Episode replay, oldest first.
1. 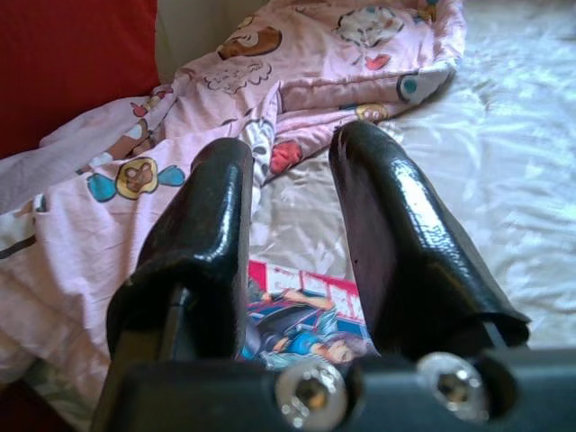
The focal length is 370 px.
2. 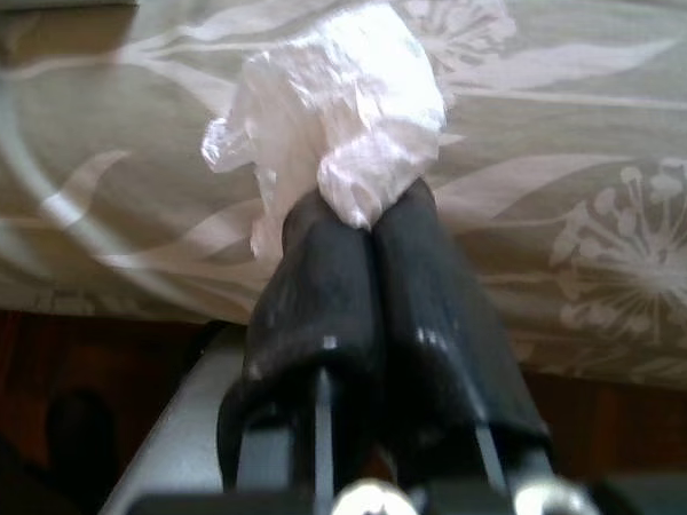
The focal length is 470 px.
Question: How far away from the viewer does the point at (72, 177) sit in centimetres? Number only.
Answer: 17.8

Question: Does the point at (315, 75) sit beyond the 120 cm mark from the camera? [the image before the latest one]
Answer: no

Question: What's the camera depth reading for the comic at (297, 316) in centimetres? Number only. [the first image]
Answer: 41.7

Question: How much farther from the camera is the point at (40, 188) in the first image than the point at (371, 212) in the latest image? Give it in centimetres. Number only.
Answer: 48.2

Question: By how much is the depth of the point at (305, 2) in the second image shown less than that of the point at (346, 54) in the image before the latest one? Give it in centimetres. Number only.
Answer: 71.7

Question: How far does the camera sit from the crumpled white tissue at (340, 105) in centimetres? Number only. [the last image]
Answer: 8.4

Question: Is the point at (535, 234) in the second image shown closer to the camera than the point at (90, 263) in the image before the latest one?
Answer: yes

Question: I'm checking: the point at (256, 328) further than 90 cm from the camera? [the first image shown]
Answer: no

